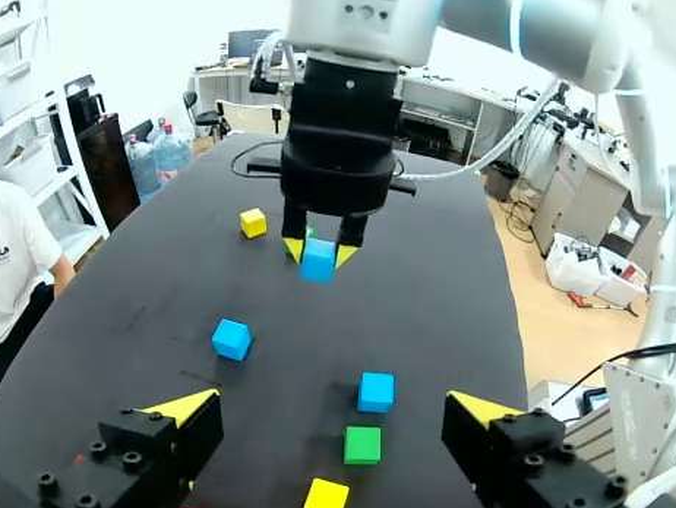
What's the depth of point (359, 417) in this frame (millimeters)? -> 271 mm.
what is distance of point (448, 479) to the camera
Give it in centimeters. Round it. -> Point (448, 479) sits about 22 cm away.
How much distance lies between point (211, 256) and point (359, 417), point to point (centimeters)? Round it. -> It comes to 30 cm.
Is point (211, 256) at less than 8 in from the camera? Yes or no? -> No
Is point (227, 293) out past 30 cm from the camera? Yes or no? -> Yes
